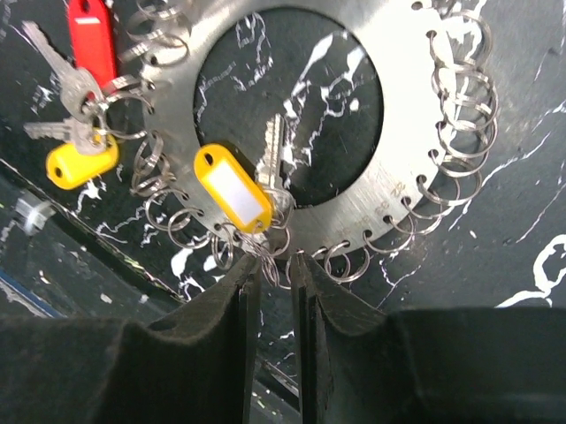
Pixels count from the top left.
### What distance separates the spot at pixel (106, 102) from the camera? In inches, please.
6.7

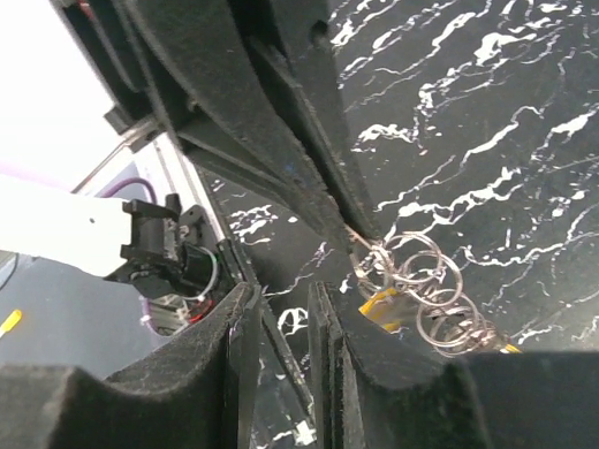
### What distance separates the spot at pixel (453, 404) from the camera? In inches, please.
1.7

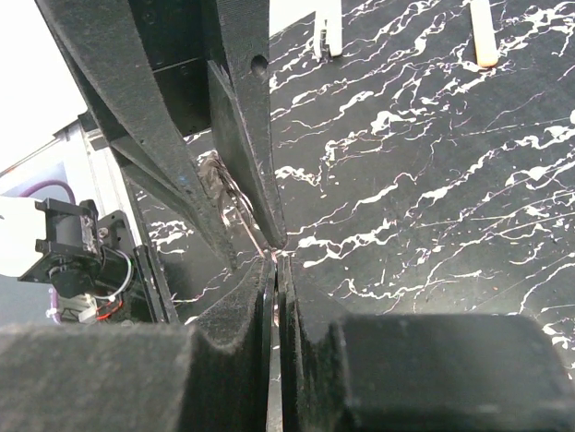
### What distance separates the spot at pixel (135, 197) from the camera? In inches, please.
21.2

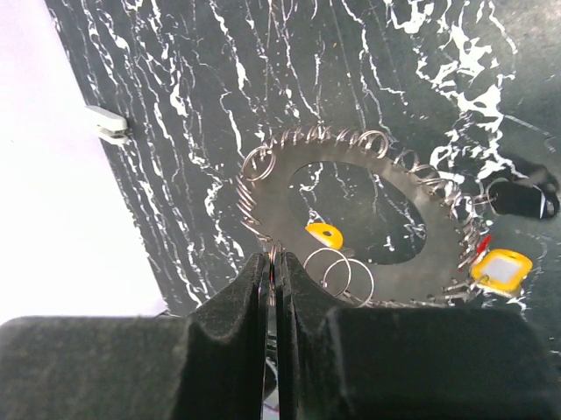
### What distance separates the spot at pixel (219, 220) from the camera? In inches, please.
19.6

